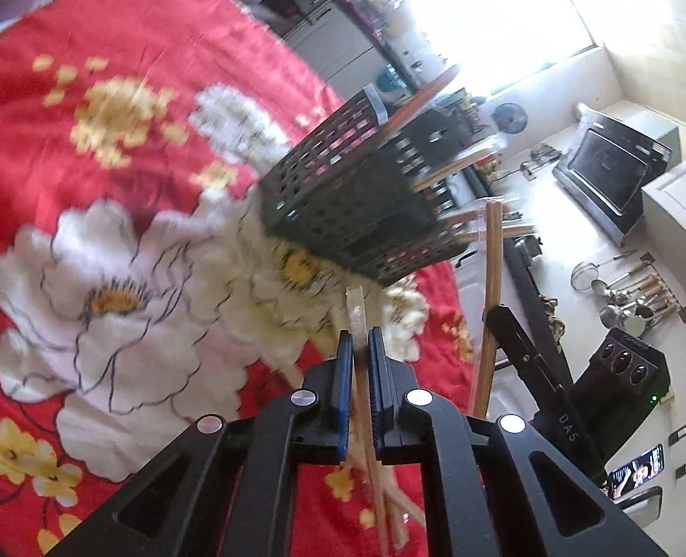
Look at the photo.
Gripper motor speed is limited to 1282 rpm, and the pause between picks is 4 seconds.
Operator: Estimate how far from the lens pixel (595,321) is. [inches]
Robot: That's 37.4 inches.
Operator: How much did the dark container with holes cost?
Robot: Can't tell from the photo.
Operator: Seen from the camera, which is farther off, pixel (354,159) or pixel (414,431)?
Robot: My answer is pixel (354,159).
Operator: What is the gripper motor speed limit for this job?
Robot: 1282 rpm
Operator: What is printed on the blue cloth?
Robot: The cloth is red, with a flower print.
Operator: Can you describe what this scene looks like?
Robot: A black gripper reaches over a red cloth printed with large white and small yellow flowers. Dark containers with holes stand on the cloth, with wooden sticks around them. Behind is what looks like a kitchen, with a bright window and utensils hanging on the wall.
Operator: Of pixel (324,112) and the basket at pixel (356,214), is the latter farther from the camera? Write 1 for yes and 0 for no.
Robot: 0
